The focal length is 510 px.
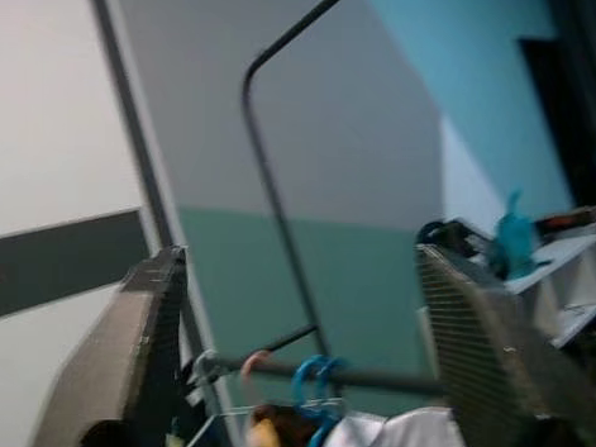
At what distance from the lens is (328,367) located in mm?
493

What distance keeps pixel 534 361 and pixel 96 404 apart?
6.4cm

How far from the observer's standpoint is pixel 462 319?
0.308 ft

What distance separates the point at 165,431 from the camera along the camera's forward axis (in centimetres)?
8.1

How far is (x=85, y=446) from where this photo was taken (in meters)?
0.07

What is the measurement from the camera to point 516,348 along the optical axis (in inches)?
3.15

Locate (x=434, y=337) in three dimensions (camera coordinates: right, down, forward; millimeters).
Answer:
(28, 24, 109)

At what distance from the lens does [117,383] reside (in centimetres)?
7.2

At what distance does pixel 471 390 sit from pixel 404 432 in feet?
1.45

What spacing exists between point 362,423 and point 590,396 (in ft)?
1.44

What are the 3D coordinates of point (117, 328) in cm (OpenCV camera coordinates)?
(-2.9, 1.7, 8.1)

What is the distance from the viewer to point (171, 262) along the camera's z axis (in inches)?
3.88

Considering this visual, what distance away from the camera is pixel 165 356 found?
0.273ft

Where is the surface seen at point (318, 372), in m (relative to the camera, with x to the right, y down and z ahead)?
(0.019, 0.142, 0.495)

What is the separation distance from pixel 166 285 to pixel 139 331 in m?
0.01

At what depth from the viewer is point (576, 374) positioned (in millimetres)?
80
